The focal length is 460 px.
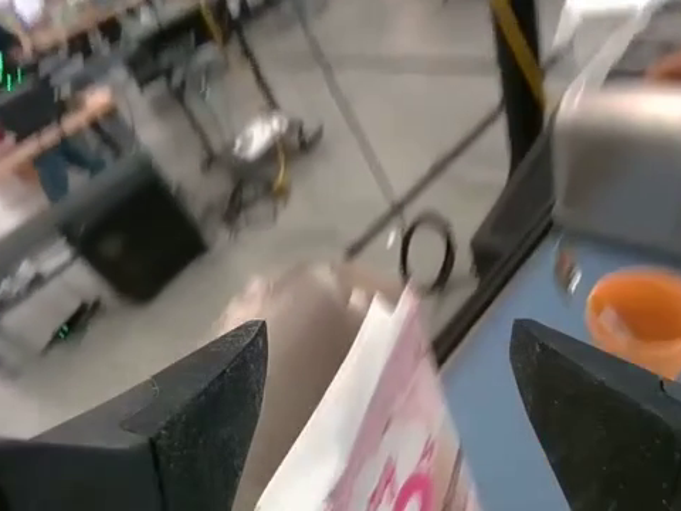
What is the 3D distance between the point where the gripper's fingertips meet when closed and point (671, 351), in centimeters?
31.3

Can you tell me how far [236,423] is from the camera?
8.2 cm

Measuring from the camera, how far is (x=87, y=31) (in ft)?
8.114

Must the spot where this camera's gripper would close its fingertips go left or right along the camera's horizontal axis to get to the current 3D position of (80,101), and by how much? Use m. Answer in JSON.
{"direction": "left", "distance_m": 1.040}

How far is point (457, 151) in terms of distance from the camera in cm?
231.1

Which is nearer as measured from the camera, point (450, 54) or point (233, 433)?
point (233, 433)

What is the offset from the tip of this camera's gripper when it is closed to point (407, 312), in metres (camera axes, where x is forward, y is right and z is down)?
(0.078, 0.013, 0.003)

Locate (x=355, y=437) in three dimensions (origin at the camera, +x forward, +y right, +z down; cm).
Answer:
(15.9, 0.5, 6.3)

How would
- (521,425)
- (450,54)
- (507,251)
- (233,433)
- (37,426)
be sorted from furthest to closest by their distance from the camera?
(450,54) > (37,426) > (507,251) > (521,425) > (233,433)

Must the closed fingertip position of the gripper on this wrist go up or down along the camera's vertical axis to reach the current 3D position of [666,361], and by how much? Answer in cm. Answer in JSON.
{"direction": "down", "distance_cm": 5.9}

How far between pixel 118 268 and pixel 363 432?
2262mm

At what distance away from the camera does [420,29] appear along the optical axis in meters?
3.766

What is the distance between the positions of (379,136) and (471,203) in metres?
0.945

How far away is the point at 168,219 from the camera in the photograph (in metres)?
2.280

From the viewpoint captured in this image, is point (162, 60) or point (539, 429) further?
point (162, 60)

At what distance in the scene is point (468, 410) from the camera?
17.56 inches

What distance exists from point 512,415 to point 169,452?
1.414 ft

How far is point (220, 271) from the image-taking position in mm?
2303

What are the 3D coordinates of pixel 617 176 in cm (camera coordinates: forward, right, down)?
(45.7, 28.5, -8.1)

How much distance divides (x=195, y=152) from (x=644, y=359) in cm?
330.7

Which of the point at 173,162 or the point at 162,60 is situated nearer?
the point at 162,60

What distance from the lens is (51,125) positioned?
180.2 centimetres

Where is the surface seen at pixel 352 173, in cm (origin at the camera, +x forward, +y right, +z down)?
(253.8, 6.9, -44.9)

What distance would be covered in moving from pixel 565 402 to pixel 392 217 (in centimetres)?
205.7

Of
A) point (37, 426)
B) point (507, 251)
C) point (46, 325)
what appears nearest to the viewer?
point (507, 251)

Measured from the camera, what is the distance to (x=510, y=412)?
430mm

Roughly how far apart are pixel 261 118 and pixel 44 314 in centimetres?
177.8
